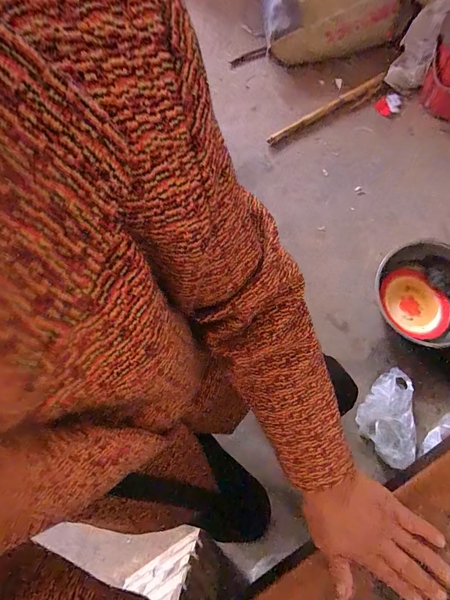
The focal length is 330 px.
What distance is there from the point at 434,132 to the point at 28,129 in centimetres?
138.2

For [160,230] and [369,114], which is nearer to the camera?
[160,230]

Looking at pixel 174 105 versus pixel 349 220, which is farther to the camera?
pixel 349 220

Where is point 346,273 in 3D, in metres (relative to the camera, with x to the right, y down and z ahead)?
(0.394, -0.075, 1.025)

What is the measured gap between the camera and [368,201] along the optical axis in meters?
1.082

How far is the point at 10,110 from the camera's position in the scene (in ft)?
0.396

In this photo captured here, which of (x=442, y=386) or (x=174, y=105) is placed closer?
(x=174, y=105)

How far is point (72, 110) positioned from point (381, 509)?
15.67 inches

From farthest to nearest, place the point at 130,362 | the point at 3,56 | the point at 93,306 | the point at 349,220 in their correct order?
the point at 349,220, the point at 130,362, the point at 93,306, the point at 3,56

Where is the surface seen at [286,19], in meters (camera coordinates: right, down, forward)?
(0.201, -0.855, 1.086)

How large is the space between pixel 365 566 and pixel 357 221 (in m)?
0.978

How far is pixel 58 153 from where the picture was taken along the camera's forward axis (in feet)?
0.422

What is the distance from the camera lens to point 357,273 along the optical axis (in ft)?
3.335

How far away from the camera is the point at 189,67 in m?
0.171

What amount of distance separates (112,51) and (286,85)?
4.054 ft

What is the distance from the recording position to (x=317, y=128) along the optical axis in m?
1.159

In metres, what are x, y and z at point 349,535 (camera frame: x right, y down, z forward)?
(0.125, 0.238, 0.296)

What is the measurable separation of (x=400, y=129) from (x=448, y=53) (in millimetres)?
222

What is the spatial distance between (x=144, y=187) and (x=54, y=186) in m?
0.041

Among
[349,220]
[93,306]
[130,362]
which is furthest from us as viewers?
[349,220]

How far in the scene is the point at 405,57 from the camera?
3.781ft

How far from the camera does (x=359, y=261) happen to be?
1026 millimetres

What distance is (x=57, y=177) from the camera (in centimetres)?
13.0
